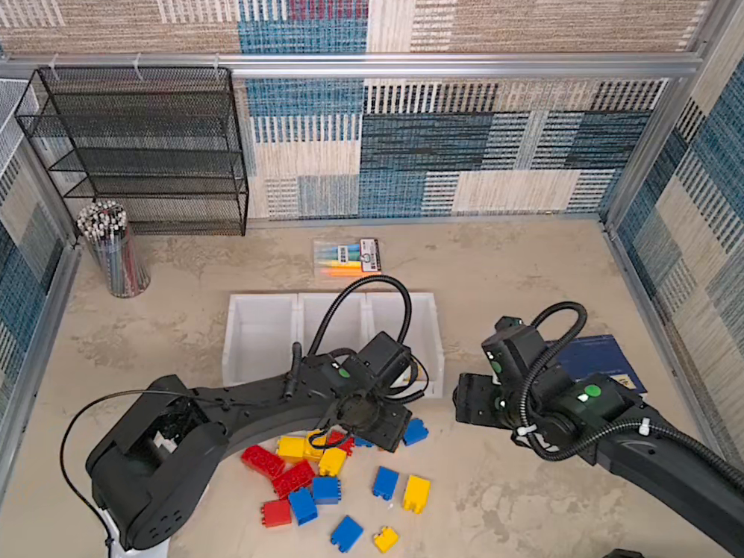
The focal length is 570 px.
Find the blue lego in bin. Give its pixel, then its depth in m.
(306, 510), 0.832 m
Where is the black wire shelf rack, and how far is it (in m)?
(160, 146), 1.112 m
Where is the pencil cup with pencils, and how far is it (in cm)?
(104, 221), 97.6 cm
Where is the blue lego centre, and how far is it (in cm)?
(326, 490), 85.1 cm
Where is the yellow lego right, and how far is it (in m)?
(417, 490), 0.843 m
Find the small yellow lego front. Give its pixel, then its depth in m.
(387, 538), 0.818 m
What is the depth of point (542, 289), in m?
1.11
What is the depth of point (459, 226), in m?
1.22
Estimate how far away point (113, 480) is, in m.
0.49
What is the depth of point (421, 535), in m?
0.83
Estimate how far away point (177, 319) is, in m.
1.08
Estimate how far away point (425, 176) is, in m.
1.19
